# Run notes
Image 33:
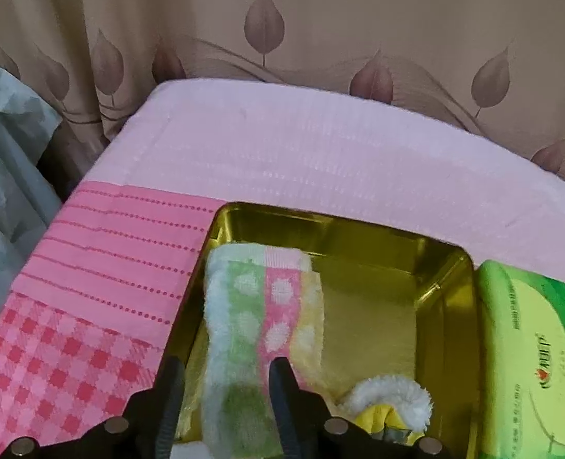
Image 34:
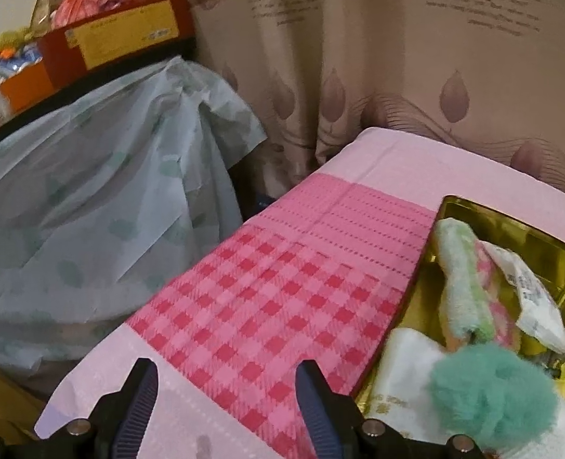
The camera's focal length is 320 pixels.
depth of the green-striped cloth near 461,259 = 8.0 in.
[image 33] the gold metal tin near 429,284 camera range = 9.0 in.
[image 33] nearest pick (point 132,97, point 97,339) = Point 97,339.
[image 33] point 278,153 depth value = 12.2 in.
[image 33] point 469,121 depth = 14.5 in.
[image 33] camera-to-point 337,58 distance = 14.2 in.
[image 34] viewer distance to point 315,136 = 22.5 in.
